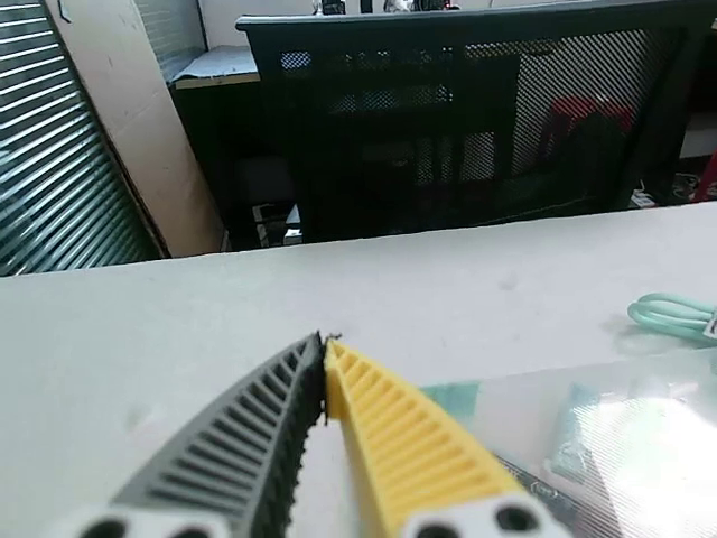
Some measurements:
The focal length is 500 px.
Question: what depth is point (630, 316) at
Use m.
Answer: 0.365 m

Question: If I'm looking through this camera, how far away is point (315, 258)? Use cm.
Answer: 51.2 cm

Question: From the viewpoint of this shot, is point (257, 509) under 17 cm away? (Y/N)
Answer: Y

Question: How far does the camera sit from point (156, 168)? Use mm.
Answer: 1256 mm

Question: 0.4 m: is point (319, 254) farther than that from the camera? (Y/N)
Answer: Y

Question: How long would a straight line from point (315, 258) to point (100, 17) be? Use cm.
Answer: 91.3 cm

